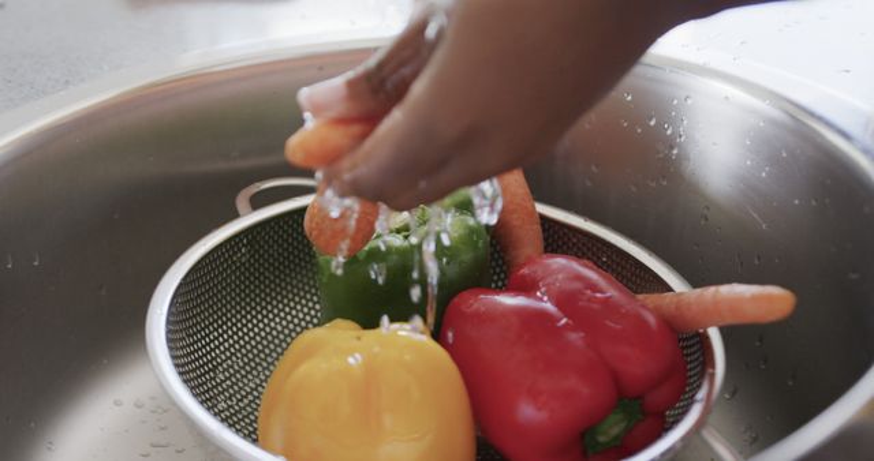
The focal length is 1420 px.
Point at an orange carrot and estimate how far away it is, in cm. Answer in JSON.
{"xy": [721, 306], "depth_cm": 58.3}
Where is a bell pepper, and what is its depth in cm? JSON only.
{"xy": [404, 268], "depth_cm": 63.9}
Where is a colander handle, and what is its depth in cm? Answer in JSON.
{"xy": [265, 186], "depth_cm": 71.0}
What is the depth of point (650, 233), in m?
0.733
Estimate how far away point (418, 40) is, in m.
0.453
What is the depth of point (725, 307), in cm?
58.2
